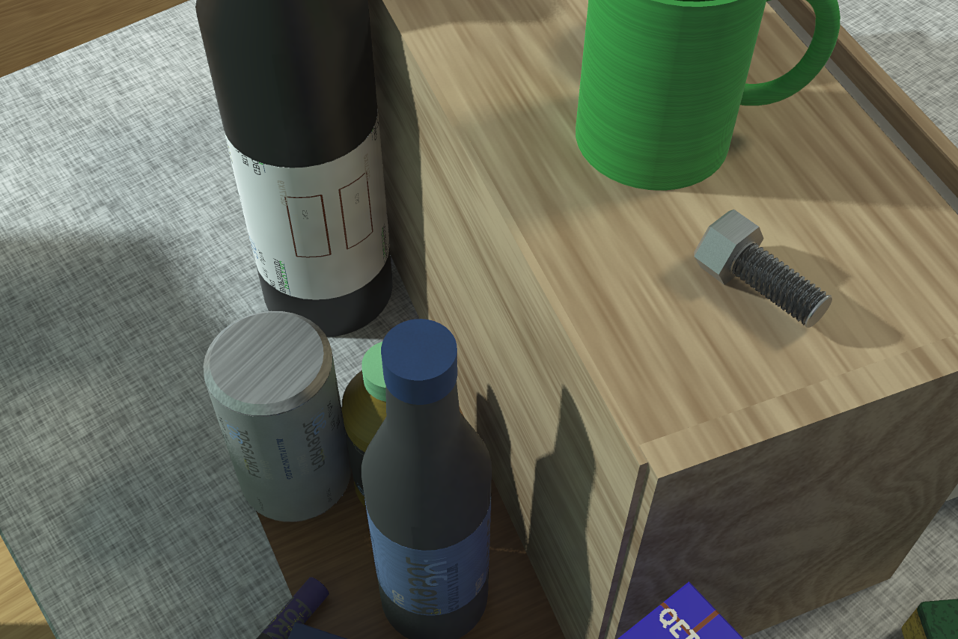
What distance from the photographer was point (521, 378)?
0.53 meters

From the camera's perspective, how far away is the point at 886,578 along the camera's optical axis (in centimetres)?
61.9

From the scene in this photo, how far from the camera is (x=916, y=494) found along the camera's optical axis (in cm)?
52.5

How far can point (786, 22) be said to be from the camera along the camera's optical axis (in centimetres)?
78.6

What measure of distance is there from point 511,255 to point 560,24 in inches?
5.78

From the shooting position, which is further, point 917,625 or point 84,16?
point 84,16

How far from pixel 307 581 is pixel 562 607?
140 mm

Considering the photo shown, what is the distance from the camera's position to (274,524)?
64.0 cm

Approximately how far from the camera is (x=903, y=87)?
0.88 m

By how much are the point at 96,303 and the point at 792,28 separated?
20.50 inches

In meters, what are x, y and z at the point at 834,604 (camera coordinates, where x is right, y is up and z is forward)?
(0.198, -0.159, 0.612)

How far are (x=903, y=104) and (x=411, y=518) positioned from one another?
44.0 centimetres

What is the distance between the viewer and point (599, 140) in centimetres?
48.0

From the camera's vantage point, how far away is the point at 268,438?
1.849 ft

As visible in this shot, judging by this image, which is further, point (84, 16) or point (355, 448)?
point (84, 16)

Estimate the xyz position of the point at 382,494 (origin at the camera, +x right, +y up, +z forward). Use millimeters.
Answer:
(-43, -78, 487)

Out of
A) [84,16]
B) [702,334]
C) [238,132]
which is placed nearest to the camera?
[702,334]
